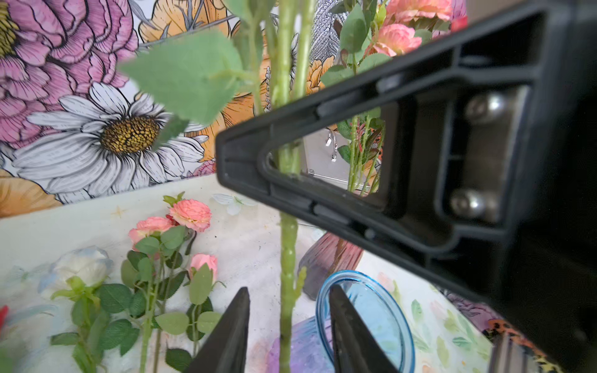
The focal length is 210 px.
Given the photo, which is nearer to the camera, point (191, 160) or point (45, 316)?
point (45, 316)

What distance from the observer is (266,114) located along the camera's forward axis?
0.066 m

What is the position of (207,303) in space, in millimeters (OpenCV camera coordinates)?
(-146, 199, 362)

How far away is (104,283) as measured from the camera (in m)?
0.339

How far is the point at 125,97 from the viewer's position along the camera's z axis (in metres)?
0.394

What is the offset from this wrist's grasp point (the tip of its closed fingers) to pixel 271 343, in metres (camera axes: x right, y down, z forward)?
(-0.035, 0.209, 0.262)

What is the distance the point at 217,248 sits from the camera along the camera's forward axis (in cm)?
45.4

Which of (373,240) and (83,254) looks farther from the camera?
(83,254)

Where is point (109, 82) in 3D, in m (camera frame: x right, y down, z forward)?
(-0.321, -0.161, 0.367)

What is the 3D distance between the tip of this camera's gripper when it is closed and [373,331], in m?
0.194

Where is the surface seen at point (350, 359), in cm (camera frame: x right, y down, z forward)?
(1.8, 5.2, 6.6)

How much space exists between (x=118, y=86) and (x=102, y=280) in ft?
1.025

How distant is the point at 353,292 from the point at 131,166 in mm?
520

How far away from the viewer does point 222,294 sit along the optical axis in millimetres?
392

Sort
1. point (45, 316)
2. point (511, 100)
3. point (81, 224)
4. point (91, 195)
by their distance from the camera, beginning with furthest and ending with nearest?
point (91, 195) > point (81, 224) > point (45, 316) > point (511, 100)

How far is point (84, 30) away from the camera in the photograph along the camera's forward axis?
1.029ft

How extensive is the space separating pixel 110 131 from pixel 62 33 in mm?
157

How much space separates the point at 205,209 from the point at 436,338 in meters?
0.553

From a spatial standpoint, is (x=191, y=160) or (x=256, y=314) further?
(x=191, y=160)

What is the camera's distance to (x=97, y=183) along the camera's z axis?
45.4 centimetres

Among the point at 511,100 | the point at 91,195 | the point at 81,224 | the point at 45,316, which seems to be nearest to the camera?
the point at 511,100

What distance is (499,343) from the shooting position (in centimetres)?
49.1

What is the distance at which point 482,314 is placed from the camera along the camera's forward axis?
1.773 ft

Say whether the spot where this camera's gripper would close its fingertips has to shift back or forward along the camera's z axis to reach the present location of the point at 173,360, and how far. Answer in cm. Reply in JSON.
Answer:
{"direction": "forward", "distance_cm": 20.8}

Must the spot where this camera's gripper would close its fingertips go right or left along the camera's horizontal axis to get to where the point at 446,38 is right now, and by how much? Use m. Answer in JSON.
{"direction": "right", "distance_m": 0.038}
